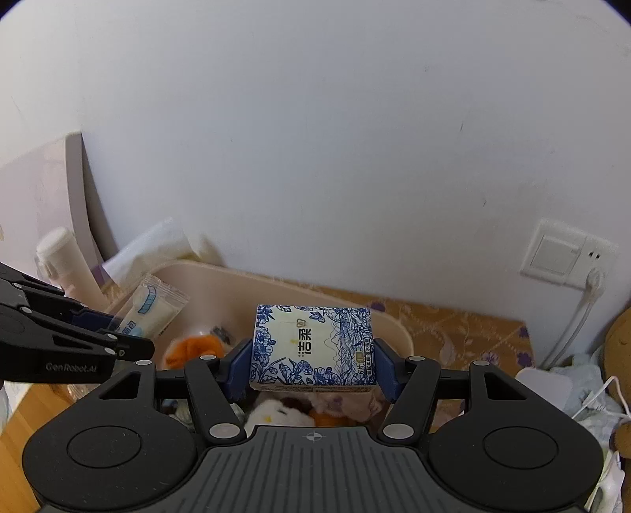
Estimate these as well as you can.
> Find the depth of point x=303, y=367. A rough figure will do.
5 in
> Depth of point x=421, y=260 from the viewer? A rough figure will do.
14 in
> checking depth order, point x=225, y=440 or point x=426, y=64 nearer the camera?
Point x=225, y=440
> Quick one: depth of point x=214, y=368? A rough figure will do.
4 in
